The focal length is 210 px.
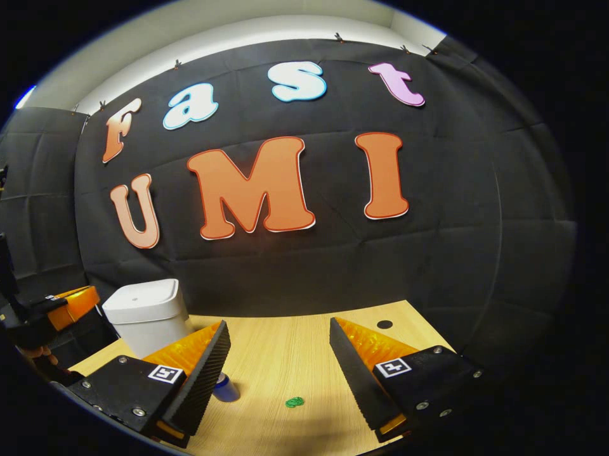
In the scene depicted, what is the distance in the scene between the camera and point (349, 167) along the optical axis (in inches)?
23.80

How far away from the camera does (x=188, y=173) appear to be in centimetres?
58.3

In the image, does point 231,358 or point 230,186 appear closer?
point 231,358

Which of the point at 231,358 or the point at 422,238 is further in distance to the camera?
the point at 422,238

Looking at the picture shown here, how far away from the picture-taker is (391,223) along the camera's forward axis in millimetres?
637

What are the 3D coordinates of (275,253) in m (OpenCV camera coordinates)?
(-0.093, 0.091, 0.639)

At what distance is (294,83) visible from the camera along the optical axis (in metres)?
0.553

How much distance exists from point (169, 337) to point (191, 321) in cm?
36.2

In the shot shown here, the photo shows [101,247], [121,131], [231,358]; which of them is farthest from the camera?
[101,247]

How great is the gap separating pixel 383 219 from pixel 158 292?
0.708 metres

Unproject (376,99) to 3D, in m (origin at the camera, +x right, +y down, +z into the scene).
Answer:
(0.289, -0.527, 0.567)

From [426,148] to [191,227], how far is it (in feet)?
2.975

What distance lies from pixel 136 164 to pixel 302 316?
93.3cm

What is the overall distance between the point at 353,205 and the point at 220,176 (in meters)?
0.433

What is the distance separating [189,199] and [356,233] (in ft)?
1.879

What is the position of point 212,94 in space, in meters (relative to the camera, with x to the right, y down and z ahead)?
(-0.312, -0.576, 0.540)

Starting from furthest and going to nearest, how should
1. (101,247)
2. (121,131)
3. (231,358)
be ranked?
1. (101,247)
2. (121,131)
3. (231,358)

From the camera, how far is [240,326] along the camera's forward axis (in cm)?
60.8

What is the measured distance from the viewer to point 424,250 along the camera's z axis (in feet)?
2.158

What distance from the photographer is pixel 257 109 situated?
0.561 meters

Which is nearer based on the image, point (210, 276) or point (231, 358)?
point (231, 358)

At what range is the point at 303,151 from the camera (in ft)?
1.938

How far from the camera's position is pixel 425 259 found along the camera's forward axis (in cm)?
66.5
